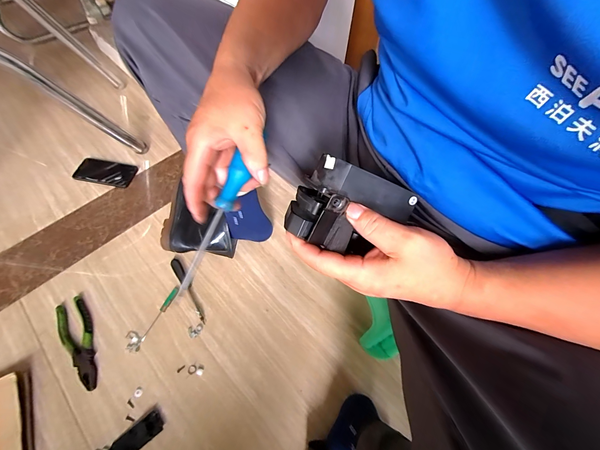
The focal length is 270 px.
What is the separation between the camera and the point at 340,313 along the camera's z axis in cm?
60.7

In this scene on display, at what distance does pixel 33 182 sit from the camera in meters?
0.777

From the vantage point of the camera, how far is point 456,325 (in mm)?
244

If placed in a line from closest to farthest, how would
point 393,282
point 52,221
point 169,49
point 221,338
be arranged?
point 393,282 → point 169,49 → point 221,338 → point 52,221

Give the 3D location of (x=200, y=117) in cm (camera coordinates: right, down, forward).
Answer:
(-9.2, -9.9, 24.9)

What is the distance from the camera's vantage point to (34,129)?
0.911 m

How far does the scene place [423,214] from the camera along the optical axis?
26.5 centimetres

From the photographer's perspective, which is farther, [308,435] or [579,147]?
[308,435]

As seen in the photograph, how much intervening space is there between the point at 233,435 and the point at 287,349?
173 mm

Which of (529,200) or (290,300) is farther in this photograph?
(290,300)

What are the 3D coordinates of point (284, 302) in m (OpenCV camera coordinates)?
(-0.036, 0.177, 0.617)

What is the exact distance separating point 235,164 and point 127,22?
0.760 feet

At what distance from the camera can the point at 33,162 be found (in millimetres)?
825

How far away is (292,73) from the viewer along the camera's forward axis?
35.1 centimetres

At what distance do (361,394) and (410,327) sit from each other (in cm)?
34.2

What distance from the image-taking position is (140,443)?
0.477 m

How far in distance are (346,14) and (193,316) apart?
0.792 metres

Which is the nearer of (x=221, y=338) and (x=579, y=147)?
(x=579, y=147)

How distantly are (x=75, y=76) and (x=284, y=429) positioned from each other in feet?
4.603

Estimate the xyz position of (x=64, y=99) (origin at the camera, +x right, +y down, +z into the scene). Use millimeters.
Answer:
(-555, -296, 638)

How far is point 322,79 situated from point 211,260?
18.95 inches

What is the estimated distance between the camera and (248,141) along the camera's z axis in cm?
25.8

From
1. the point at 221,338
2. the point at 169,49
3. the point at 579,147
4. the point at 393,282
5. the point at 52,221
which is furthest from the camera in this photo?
the point at 52,221
